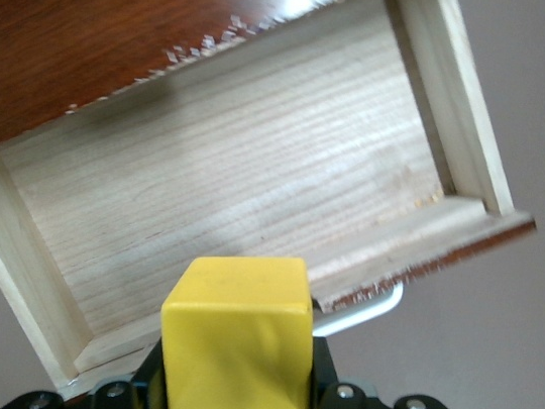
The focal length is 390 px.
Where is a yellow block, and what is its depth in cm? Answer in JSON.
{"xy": [237, 342], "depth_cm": 12.3}
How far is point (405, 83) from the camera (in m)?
0.28
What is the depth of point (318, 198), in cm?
29.4
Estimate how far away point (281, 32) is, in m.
0.27
